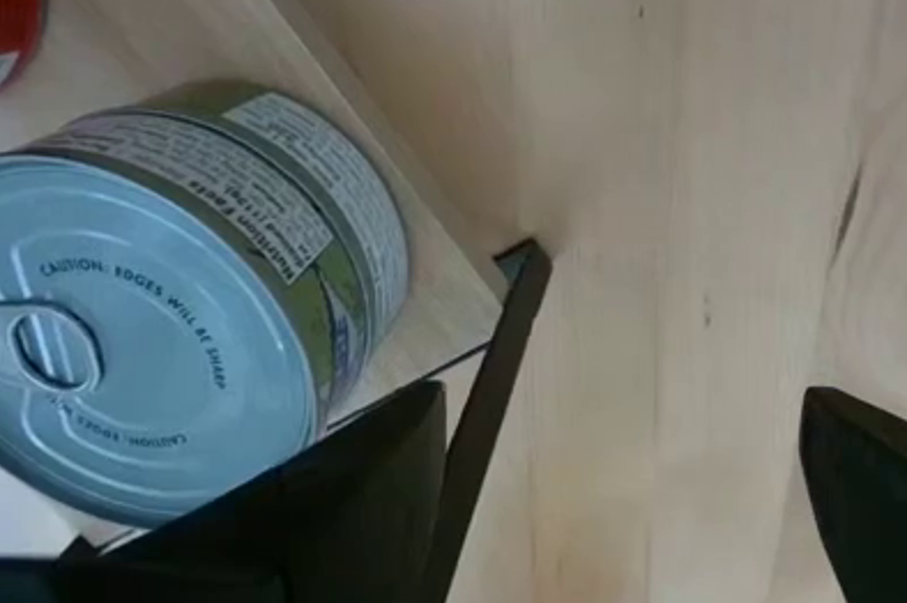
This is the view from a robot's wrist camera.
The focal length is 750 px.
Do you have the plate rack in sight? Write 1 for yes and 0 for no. 0
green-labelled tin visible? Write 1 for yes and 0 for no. 1
